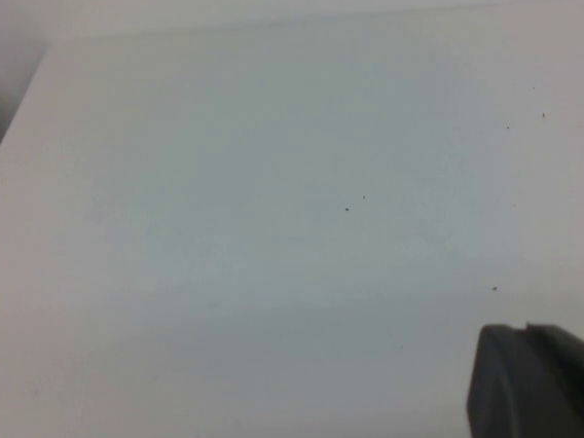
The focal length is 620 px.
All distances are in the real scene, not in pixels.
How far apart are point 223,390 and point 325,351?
0.052 m

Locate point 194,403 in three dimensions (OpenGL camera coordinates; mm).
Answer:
(-44, -85, -287)

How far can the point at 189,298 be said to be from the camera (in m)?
0.336

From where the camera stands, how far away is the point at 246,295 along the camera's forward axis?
0.334 m

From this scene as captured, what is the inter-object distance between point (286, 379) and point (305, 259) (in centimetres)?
7.9

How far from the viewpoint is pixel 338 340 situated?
307 millimetres

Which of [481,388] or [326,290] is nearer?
[481,388]

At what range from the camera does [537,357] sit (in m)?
0.099

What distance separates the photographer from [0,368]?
312 mm

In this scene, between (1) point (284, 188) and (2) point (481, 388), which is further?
(1) point (284, 188)

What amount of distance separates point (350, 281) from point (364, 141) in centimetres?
13.1

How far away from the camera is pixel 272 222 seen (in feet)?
1.233

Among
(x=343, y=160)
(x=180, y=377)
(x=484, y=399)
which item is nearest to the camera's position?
(x=484, y=399)

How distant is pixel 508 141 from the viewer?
41.7 cm

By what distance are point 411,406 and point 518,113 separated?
0.249 metres

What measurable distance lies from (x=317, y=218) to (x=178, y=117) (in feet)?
0.529

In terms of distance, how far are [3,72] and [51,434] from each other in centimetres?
42.6

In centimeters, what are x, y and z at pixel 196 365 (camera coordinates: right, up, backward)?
(-4.6, -7.1, -30.3)

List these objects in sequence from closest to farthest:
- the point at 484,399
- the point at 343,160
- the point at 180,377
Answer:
the point at 484,399, the point at 180,377, the point at 343,160

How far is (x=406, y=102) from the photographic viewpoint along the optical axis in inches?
18.24

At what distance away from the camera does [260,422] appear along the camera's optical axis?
0.278 meters

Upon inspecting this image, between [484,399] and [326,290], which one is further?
[326,290]

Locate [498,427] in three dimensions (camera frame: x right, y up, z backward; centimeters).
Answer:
(3.3, -3.4, -10.2)
